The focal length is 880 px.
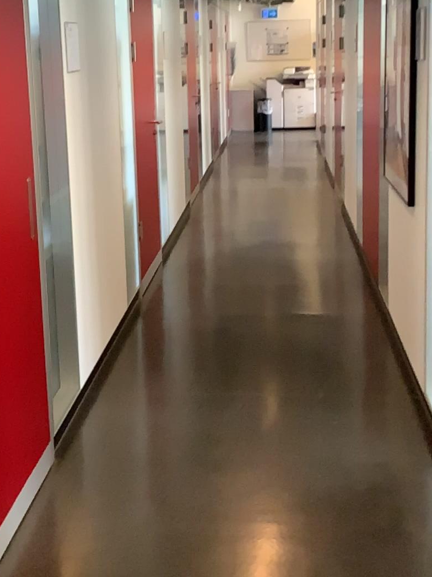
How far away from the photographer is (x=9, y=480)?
9.83ft

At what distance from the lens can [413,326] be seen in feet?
13.7

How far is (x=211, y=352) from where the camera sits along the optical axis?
15.4ft

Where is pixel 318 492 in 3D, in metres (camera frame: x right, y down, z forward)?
(0.36, 0.72, 3.24)

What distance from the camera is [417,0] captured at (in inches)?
141

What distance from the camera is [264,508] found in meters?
3.13

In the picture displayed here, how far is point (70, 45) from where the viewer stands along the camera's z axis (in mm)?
3750

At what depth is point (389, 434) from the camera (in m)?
3.69

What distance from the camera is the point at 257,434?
372cm

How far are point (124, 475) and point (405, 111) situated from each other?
208 centimetres

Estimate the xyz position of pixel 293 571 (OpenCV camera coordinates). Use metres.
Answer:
(0.23, 0.85, 2.78)

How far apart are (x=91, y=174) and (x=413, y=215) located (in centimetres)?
151

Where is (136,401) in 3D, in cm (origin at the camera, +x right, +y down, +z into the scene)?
(-36, 51, 410)

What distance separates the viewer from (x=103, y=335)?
461cm
